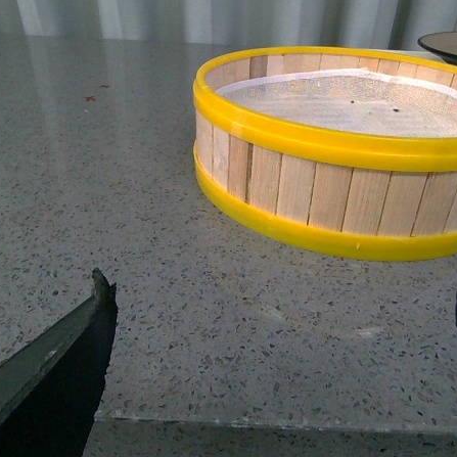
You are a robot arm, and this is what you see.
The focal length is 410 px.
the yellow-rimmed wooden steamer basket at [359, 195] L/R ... Right
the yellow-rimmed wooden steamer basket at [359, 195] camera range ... 20 centimeters
